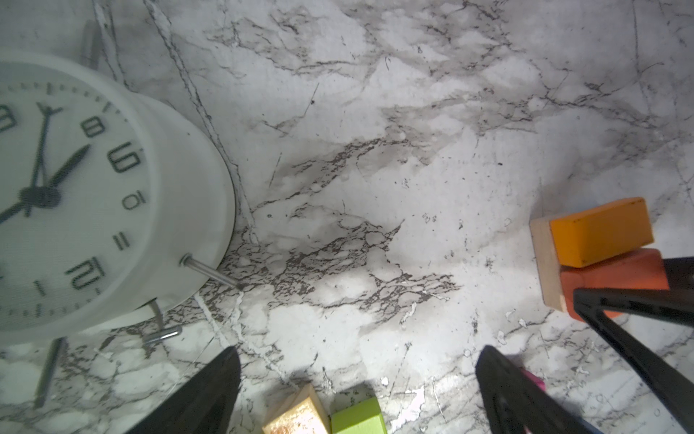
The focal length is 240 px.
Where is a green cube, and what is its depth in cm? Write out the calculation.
Position in the image: (359, 417)
Opposite edges: (331, 415), (382, 415)
Span in pixels = 382 - 331 = 51 px
Real span ~ 3.2 cm
Distance from the camera = focal length * real span / span in pixels = 240 * 3.2 / 51 = 15.1 cm
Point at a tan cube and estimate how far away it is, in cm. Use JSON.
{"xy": [296, 413], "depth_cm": 13.5}
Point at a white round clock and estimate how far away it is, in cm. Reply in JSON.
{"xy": [75, 195], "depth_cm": 9.8}
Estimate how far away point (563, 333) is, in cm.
17.6
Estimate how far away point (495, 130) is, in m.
0.173
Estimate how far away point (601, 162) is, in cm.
18.5
